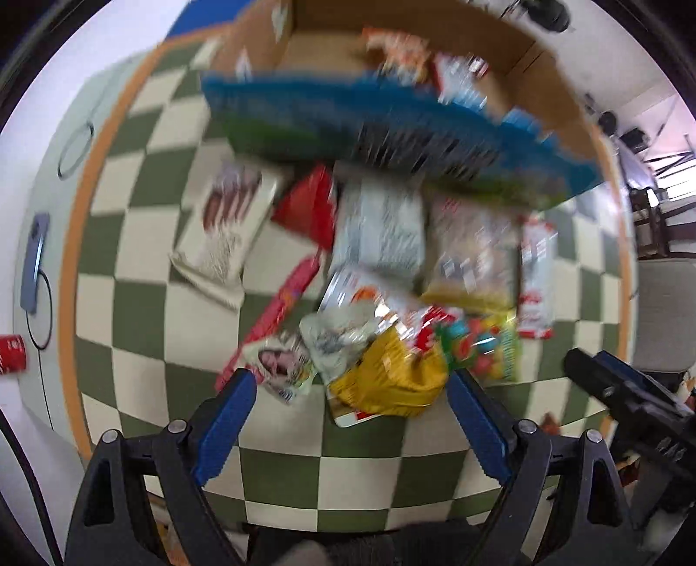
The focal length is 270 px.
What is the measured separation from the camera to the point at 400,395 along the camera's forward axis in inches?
7.53

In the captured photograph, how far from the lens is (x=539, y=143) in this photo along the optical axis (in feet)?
0.414

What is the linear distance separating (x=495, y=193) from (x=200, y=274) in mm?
282

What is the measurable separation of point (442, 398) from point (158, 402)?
0.918 feet

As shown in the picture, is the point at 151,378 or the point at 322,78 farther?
the point at 151,378

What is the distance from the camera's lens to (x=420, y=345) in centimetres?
21.5

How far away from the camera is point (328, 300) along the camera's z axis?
0.704 feet

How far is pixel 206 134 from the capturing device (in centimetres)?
21.2

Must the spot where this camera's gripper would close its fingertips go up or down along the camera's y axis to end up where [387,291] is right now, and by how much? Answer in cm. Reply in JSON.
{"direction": "up", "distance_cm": 3.8}

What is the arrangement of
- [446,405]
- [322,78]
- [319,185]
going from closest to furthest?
[322,78] < [319,185] < [446,405]

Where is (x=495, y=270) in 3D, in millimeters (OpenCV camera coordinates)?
(138, -25, 226)

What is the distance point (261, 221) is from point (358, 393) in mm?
159

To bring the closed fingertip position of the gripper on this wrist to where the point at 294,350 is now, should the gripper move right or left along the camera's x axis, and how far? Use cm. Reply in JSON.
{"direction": "left", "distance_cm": 4.6}

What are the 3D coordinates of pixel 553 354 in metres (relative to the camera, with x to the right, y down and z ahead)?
(0.246, 0.071, 0.248)

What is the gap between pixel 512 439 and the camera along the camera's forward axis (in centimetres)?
6.3

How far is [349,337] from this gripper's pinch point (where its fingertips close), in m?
0.084

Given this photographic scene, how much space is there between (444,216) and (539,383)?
225mm

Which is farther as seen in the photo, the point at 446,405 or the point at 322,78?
the point at 446,405

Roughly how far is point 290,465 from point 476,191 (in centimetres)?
31.9

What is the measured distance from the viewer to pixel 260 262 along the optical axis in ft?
0.706

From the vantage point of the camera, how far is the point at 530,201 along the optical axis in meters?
0.224

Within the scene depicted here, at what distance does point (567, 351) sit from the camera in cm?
25.1

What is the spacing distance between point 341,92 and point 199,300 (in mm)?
196

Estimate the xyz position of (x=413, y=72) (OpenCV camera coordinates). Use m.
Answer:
(0.066, -0.235, 0.201)

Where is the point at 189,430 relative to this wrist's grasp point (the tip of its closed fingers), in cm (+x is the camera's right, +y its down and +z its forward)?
(-5.1, 0.8, -6.5)

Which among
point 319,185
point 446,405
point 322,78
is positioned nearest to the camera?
point 322,78
